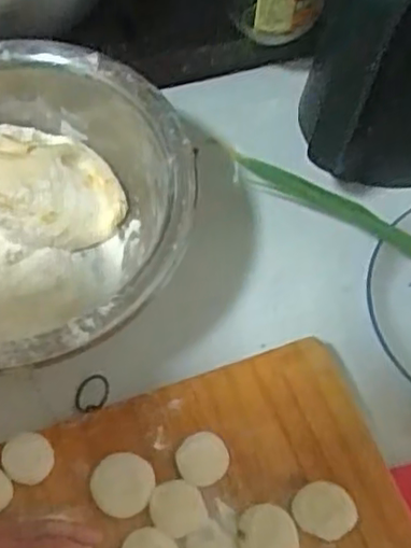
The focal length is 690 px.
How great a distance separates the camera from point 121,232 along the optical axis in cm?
58.2

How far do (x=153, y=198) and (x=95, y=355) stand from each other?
0.440ft

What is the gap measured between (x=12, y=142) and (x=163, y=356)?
0.708ft

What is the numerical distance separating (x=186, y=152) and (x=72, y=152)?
0.12m

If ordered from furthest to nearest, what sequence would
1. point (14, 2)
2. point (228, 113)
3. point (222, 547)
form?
1. point (228, 113)
2. point (14, 2)
3. point (222, 547)

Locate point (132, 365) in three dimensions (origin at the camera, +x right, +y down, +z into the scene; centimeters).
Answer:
(-5.7, 7.2, 53.1)

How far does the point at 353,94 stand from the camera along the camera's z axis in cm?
49.2

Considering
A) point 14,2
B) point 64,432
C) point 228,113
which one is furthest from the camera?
point 228,113

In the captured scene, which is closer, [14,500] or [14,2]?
[14,500]

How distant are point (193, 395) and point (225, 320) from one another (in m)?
0.09

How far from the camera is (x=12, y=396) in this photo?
1.667 feet

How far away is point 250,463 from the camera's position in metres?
0.47

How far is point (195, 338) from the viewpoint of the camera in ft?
1.80

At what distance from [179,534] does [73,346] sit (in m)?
0.14

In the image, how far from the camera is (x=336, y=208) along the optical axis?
0.57 metres

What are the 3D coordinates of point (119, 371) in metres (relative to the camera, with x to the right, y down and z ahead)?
(-0.066, 0.076, 0.528)

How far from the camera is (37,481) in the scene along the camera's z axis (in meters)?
0.46

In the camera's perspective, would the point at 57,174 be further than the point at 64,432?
Yes

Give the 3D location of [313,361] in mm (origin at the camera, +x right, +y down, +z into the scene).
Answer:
(77, 63, 502)

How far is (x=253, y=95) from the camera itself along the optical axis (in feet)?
2.18

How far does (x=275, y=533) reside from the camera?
443 mm

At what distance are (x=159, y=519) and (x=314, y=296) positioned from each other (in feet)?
0.72
